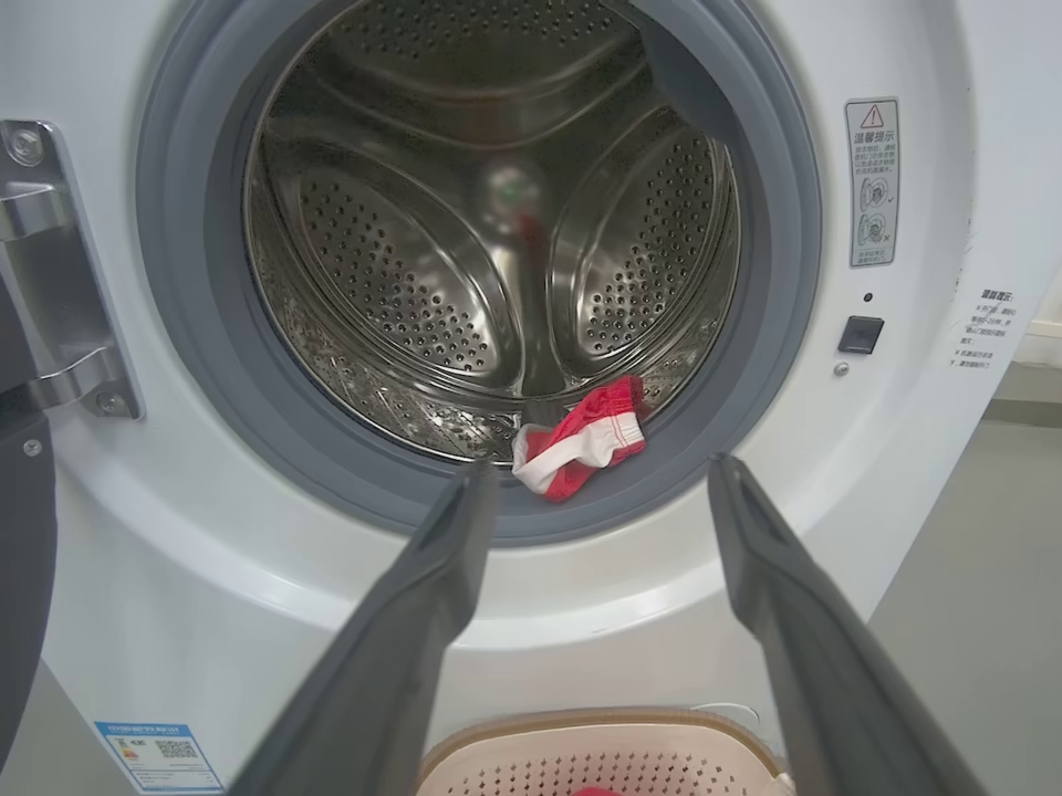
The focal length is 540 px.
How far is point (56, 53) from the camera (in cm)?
20.7
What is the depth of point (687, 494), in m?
0.381
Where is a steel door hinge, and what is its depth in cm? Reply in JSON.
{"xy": [60, 278], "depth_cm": 24.2}
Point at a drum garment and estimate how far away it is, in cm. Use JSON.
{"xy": [584, 448], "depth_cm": 37.5}
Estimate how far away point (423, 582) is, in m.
0.080
